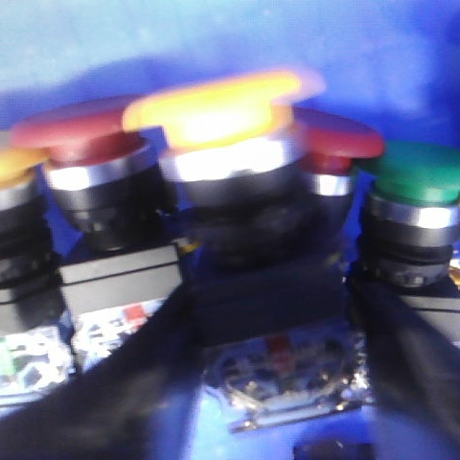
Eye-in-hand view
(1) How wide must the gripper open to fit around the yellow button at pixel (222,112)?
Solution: 1.3cm
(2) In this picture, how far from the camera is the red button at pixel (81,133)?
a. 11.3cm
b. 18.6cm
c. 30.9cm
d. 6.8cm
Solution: a
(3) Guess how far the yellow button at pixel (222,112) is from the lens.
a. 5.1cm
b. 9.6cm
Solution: b
